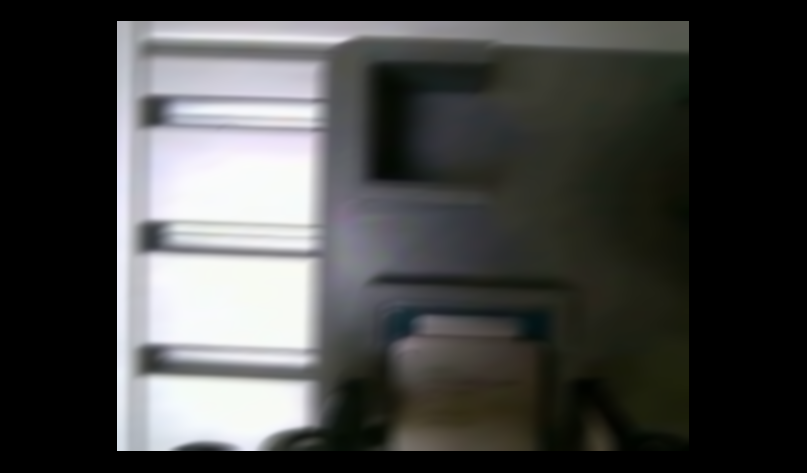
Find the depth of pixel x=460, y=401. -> Approx. 15.9 centimeters.
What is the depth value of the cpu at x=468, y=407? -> Approx. 15.9 centimeters.
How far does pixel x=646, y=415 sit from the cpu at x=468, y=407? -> Approx. 5.9 centimeters.
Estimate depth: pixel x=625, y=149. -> Approx. 16.6 centimeters.
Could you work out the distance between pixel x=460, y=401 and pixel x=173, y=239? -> Approx. 10.3 centimeters.
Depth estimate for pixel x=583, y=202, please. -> Approx. 16.8 centimeters.
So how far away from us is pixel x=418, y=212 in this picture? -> Approx. 17.0 centimeters.
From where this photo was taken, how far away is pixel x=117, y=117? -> Approx. 18.0 centimeters.
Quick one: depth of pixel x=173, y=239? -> Approx. 18.4 centimeters.
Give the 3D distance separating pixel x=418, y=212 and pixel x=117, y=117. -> Approx. 10.0 centimeters.
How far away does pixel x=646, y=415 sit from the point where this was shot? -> Approx. 17.2 centimeters.
